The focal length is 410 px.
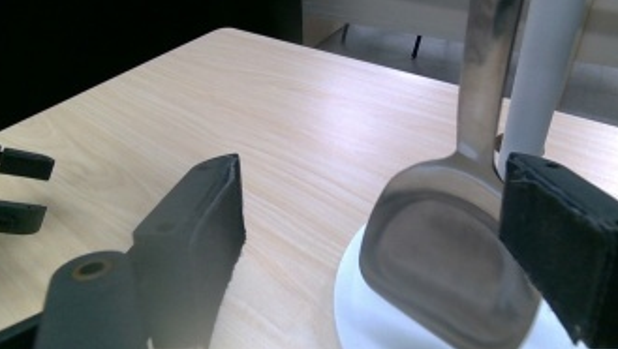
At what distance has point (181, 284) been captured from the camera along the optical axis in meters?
0.07

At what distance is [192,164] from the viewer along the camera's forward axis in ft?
1.46

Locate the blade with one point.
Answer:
(442, 248)

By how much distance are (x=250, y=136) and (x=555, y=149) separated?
32.5 centimetres

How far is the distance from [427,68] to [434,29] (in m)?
0.33

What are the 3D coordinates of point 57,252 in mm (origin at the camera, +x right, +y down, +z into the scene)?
(-219, 67, 373)

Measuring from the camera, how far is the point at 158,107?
54.6cm

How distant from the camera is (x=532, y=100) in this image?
0.16 meters

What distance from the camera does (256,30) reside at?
1486mm

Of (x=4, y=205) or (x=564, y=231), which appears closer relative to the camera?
(x=564, y=231)

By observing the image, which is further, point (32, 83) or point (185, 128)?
point (32, 83)

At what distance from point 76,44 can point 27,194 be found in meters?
0.79

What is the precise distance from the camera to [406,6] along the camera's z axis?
1641 mm

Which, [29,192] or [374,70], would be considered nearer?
[29,192]

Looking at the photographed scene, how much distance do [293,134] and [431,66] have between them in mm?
1691

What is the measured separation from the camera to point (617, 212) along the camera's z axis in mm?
68

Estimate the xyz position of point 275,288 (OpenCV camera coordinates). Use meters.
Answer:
(-0.025, 0.086, 0.316)

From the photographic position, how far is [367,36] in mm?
2304
